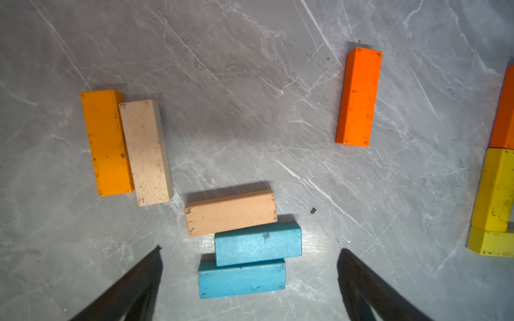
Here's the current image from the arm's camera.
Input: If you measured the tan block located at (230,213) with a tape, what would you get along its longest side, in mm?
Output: 88 mm
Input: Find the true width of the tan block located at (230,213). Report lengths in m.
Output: 0.032 m
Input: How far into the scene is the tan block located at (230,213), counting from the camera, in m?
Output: 0.178 m
